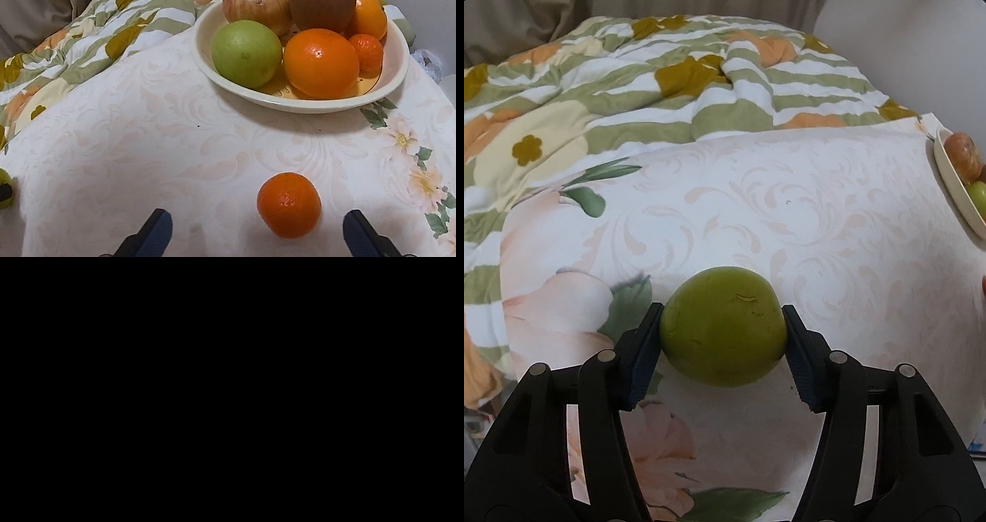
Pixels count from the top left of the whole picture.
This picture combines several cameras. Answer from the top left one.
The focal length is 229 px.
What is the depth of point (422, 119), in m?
0.160
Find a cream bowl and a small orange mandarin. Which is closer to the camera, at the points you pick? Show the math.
Cream bowl: at (395, 63), depth ≈ 15.8 cm
Small orange mandarin: at (289, 204), depth ≈ 11.3 cm
Compare the depths: 11.3 < 15.8
Closer to the camera: small orange mandarin
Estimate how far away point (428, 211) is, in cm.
12.9
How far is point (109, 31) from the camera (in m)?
0.620
